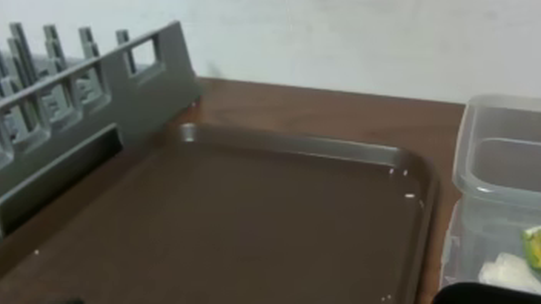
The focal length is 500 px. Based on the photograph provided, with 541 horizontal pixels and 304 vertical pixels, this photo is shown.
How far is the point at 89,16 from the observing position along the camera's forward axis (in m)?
0.745

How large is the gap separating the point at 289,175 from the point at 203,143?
0.115 m

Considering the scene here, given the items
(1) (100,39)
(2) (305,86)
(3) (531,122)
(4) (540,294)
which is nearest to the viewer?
(4) (540,294)

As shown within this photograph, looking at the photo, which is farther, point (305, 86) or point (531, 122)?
point (305, 86)

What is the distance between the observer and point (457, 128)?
20.84 inches

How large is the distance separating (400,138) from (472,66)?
134 millimetres

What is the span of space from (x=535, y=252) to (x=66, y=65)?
594mm

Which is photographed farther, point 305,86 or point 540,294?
point 305,86

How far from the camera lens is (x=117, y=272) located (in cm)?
36.7

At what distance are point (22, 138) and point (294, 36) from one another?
1.101 ft

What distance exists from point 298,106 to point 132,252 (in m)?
0.292

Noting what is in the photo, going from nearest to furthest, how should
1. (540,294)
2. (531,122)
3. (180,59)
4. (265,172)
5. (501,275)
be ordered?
1. (540,294)
2. (501,275)
3. (531,122)
4. (265,172)
5. (180,59)

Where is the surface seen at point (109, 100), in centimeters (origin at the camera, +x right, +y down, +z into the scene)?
(-15.4, -5.0, 50.8)

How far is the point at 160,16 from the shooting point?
69.7cm

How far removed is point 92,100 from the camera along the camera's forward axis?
49.3 cm

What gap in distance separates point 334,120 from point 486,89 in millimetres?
184

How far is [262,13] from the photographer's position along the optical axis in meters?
0.635

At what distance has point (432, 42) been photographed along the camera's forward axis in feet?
1.848

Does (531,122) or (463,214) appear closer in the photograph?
(463,214)

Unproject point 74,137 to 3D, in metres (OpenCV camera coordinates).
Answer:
(-0.173, -0.013, 0.469)

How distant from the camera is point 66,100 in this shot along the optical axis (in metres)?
0.466

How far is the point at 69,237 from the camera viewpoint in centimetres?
40.8

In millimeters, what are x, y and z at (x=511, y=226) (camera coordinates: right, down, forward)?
(129, 40, 254)
